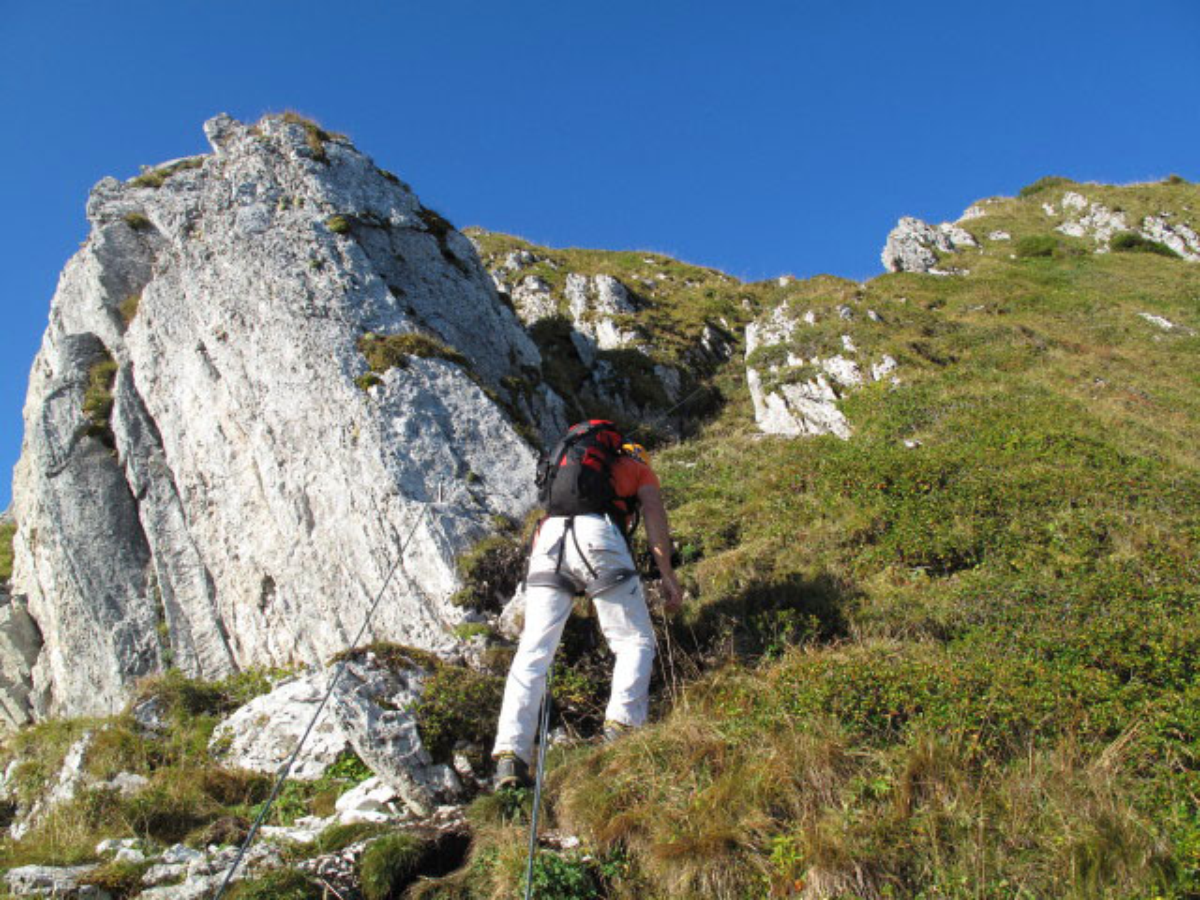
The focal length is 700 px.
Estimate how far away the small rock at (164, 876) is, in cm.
516.0
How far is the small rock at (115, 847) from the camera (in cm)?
594.9
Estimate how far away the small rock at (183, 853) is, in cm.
549.2
